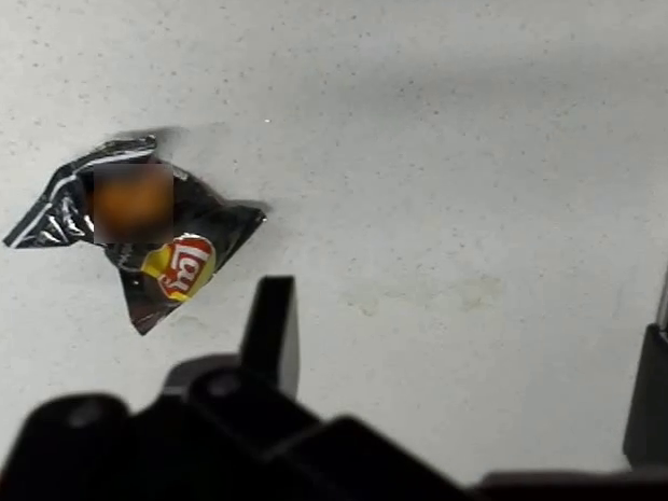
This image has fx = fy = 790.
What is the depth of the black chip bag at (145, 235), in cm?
52.1
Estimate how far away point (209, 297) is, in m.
0.62
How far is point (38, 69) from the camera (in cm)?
51.3
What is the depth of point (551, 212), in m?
0.63
